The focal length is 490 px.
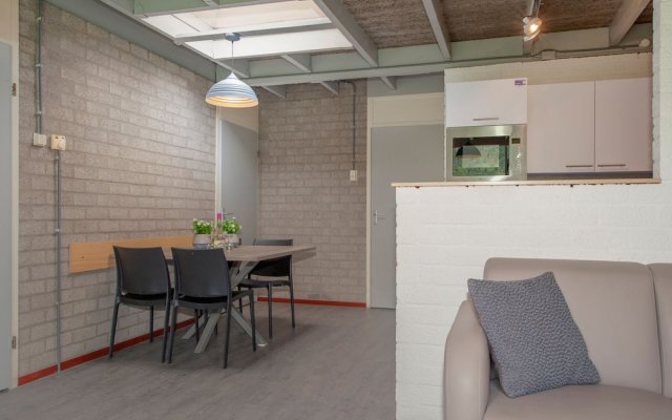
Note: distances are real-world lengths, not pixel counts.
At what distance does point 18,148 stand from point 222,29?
1840mm

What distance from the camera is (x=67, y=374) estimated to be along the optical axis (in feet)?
11.3

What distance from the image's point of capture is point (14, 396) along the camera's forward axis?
302 cm

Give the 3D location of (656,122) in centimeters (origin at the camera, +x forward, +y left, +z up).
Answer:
(233, -153, 42)

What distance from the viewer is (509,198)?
244 cm

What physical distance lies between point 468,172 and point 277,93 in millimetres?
3203

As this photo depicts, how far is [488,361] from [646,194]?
1238 millimetres

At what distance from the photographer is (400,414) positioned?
2.56 metres

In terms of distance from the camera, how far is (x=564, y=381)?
5.84 ft

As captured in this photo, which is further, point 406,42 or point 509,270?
point 406,42

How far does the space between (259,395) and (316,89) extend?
14.0ft

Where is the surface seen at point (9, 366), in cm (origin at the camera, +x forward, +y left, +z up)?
(313, 209, -100)

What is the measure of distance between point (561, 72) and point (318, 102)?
3062 mm

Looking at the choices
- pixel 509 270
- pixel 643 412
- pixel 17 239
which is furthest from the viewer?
pixel 17 239

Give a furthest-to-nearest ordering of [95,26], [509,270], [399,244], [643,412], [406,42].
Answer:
[406,42] > [95,26] > [399,244] > [509,270] > [643,412]

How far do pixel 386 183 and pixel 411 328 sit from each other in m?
3.56

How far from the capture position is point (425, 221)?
2.53 meters

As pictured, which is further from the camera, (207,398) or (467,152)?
(467,152)

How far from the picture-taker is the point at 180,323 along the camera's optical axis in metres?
4.87

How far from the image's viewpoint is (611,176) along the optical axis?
13.5 feet

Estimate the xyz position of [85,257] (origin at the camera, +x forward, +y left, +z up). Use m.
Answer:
(3.71, 1.90, -0.36)

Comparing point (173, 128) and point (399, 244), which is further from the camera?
point (173, 128)

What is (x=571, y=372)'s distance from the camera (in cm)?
180
